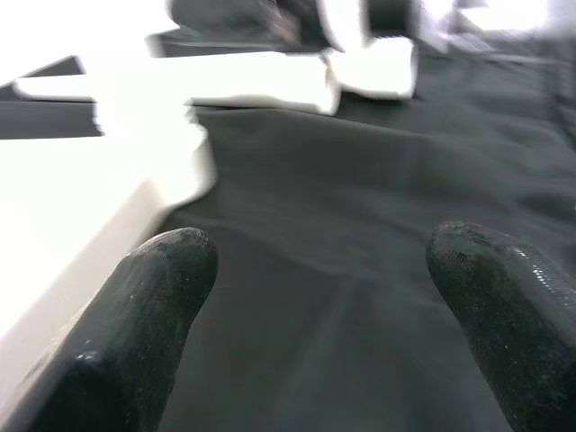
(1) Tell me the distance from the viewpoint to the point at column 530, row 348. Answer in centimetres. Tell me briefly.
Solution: The camera is 6.3 cm from the point at column 530, row 348.
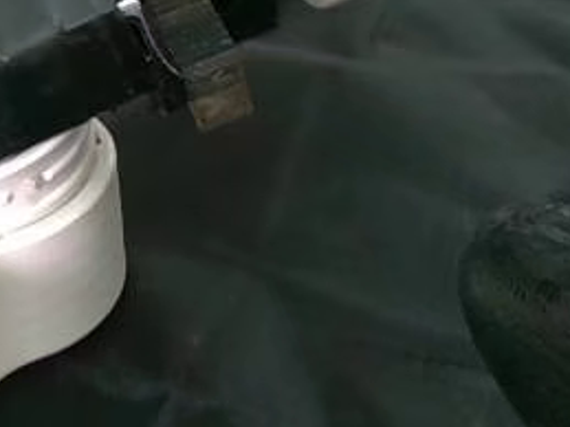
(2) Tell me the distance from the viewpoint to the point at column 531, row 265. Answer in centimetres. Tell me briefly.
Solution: The camera is 9.2 cm from the point at column 531, row 265.
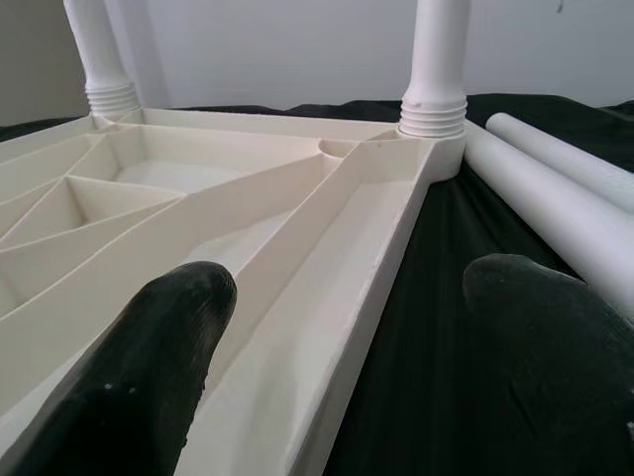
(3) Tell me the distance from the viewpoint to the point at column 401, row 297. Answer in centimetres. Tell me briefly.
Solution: The camera is 19.5 cm from the point at column 401, row 297.
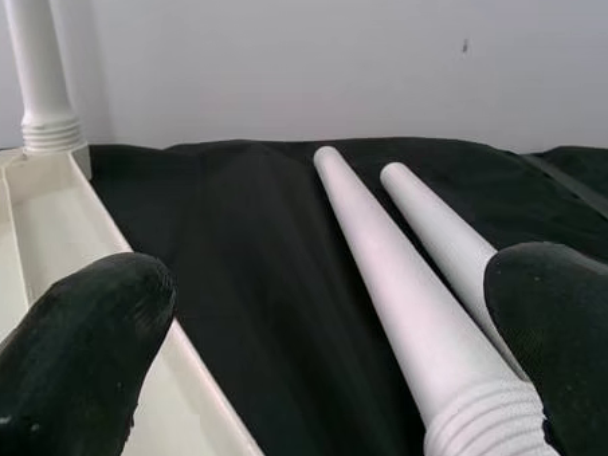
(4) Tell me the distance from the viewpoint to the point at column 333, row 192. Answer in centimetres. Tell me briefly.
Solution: The camera is 38.8 cm from the point at column 333, row 192.
